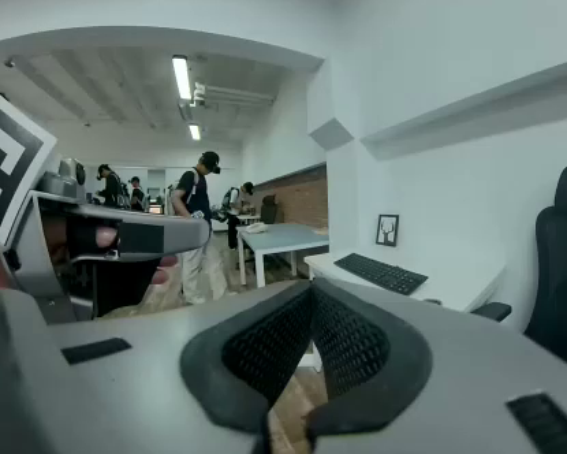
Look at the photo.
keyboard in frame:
yes
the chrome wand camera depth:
not in the image
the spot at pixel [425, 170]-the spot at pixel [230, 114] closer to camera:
the spot at pixel [425, 170]
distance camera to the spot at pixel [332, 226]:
1.60m
